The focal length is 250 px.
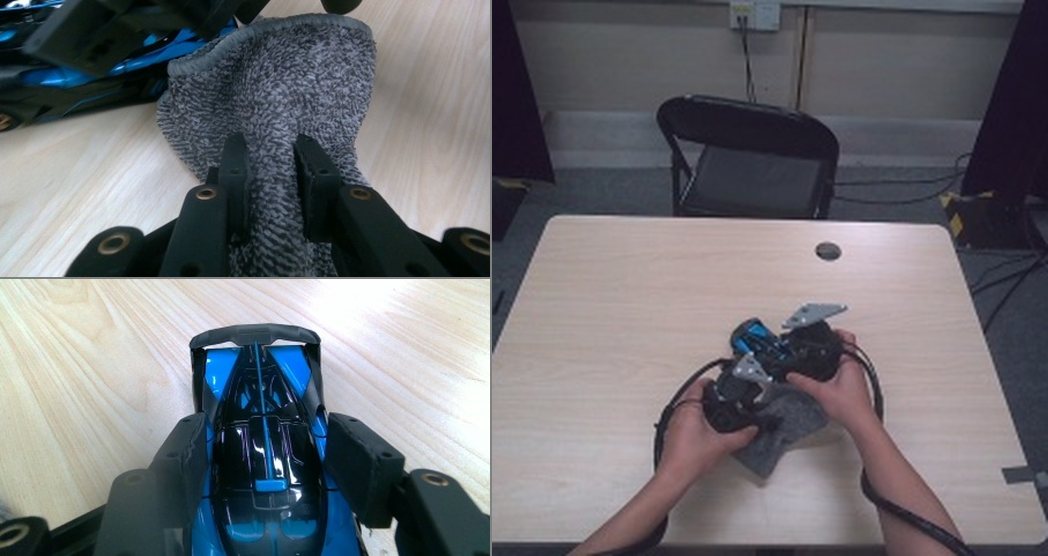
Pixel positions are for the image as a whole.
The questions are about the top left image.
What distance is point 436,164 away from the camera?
0.151m

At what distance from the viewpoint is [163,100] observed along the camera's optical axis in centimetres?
12.3

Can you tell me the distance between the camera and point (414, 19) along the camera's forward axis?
0.657ft

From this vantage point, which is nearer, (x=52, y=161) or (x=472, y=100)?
(x=52, y=161)

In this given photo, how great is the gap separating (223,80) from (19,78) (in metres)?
0.081

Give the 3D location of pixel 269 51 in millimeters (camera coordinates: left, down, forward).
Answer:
(-9, -31, 87)

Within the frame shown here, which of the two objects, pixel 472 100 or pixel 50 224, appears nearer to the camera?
pixel 50 224

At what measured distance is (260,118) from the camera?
0.266 feet

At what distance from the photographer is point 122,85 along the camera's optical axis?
116 mm

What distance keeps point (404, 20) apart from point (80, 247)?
257mm

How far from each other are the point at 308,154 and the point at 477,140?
162 millimetres

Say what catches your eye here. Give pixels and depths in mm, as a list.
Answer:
- bunched grey terry cloth [276,87]: 83 mm
- car [70,87]: 105 mm

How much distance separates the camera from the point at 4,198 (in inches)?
4.15

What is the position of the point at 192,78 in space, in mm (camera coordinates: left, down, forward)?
(20, -23, 95)

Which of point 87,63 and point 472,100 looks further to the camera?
point 472,100

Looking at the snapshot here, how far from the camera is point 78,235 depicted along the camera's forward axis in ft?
0.346

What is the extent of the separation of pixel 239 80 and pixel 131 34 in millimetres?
40

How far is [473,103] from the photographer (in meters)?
0.176
